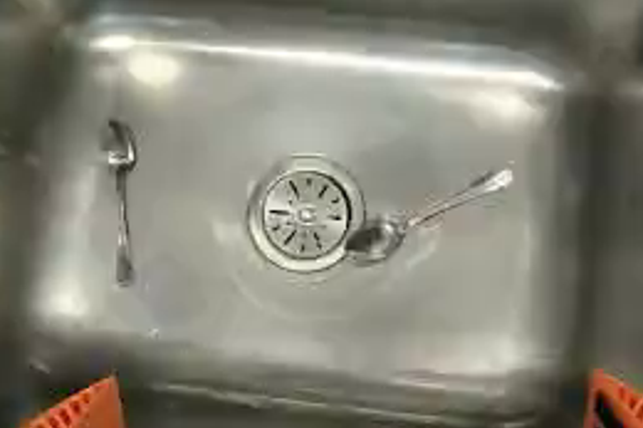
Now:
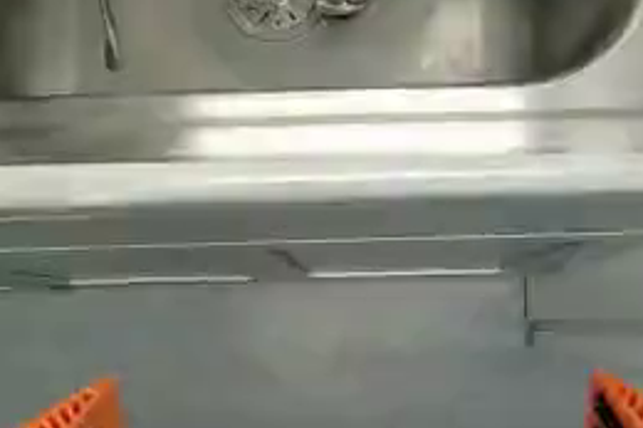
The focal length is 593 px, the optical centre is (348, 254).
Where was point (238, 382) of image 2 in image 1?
out of view
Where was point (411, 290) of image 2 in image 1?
hidden
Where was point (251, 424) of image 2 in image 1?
out of view
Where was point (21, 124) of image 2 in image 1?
out of view
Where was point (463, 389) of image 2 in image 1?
out of view
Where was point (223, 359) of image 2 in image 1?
out of view
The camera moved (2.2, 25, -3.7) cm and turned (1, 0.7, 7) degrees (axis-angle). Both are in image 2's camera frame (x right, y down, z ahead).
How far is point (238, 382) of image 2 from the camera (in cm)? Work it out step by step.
Match in image 1: out of view, so can't triangulate
Estimated depth ≈ 119.7 cm
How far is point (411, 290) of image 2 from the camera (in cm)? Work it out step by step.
Match in image 1: hidden, so can't triangulate
Estimated depth ≈ 120.8 cm
